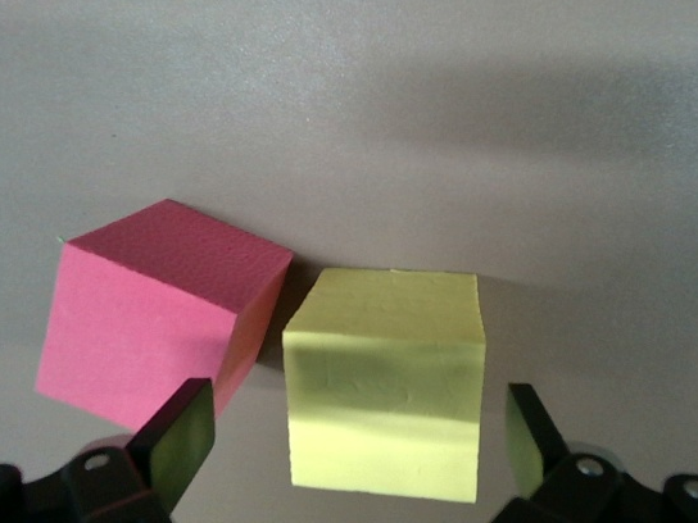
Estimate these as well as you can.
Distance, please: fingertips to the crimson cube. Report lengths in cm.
7.3 centimetres, roughly.
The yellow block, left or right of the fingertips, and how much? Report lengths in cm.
0.8 centimetres right.
